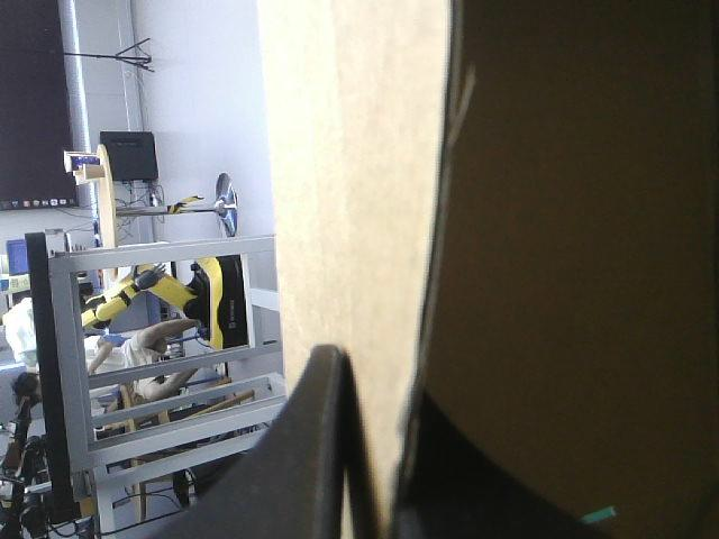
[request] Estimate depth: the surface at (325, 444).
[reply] 0.079 m
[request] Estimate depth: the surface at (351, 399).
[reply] 0.100 m
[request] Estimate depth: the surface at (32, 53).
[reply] 4.443 m
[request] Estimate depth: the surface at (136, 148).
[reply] 4.491 m
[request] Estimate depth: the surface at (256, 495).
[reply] 0.067 m
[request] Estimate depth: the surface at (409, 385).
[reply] 0.083 m
